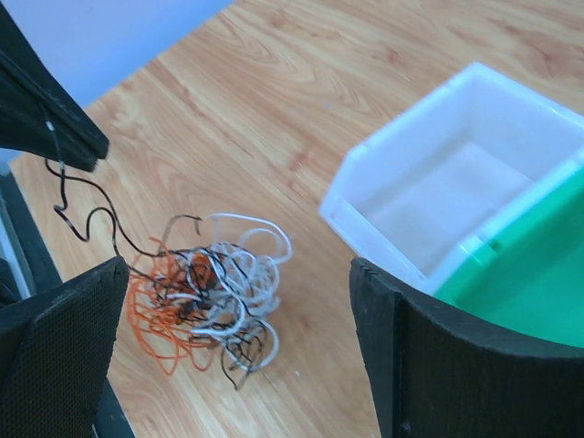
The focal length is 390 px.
Carrying the white bin at (461,163) to the green bin at (549,282) means a horizontal move to the right in the frame.
Vertical direction of the white bin at (461,163) from the green bin at (549,282) in the frame: up
